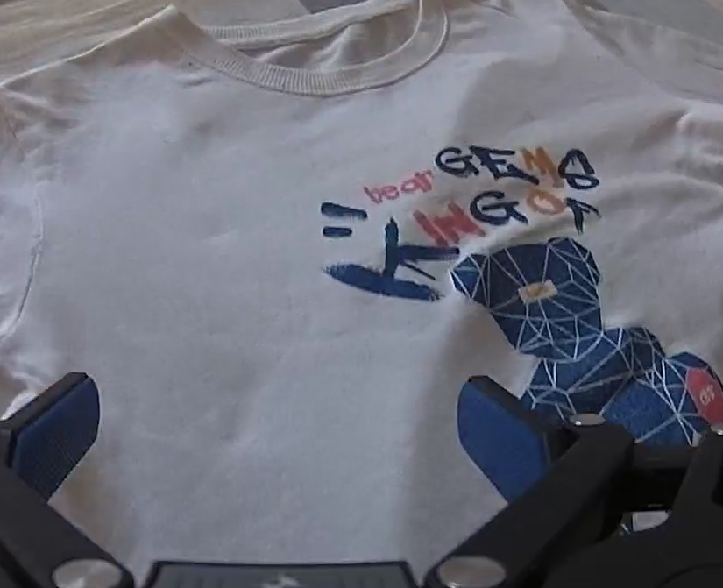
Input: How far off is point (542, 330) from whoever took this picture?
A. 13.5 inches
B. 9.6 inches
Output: B.
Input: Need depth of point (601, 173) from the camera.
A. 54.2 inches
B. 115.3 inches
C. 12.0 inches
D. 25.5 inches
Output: C.
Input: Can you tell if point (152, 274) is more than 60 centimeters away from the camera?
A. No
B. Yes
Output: A.
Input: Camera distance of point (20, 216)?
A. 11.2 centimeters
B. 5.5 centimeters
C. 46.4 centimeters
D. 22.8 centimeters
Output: D.
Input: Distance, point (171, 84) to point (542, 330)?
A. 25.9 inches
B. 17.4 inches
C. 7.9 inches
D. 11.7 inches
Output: C.
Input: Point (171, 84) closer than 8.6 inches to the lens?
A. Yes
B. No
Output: B.
